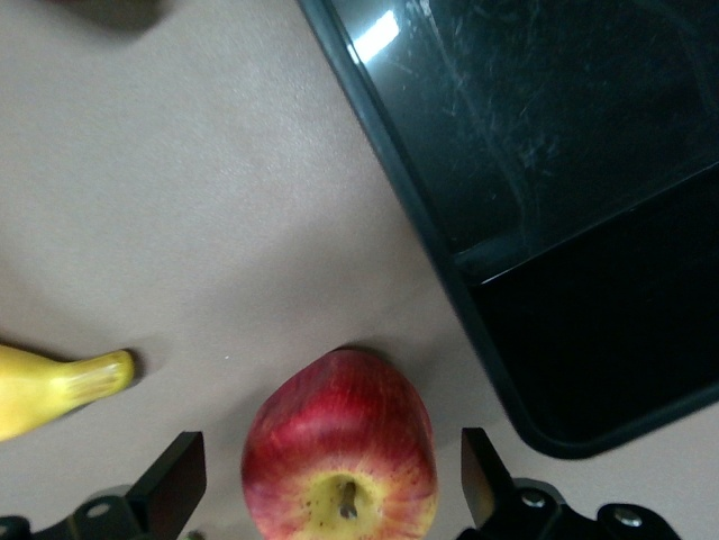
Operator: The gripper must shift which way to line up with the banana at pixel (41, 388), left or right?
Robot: left
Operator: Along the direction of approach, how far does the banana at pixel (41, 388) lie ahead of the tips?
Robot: about 0.007 metres
